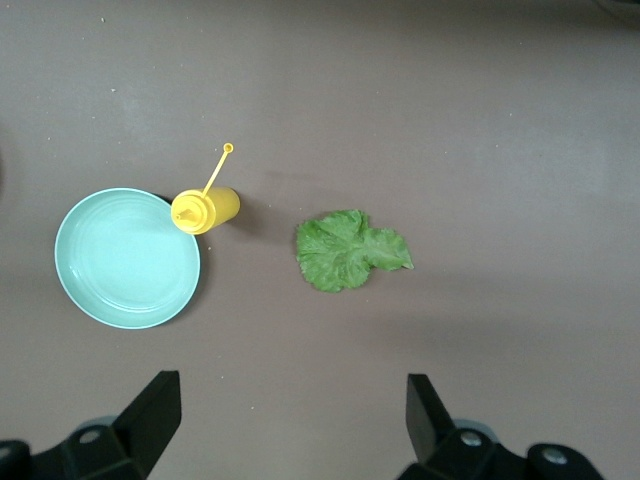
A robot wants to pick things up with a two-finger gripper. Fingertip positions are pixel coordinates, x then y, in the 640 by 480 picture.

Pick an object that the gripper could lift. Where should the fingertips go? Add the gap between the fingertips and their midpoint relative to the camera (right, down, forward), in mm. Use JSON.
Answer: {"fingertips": [[198, 178], [206, 240]], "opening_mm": 68, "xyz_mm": [-130, -35, 420]}

